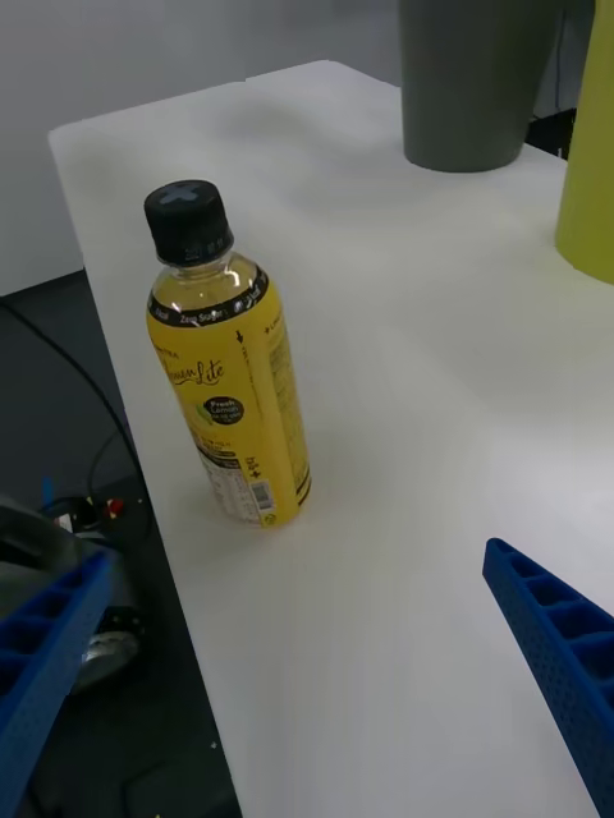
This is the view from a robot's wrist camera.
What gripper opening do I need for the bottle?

2.4 inches

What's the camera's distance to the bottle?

8.8 inches

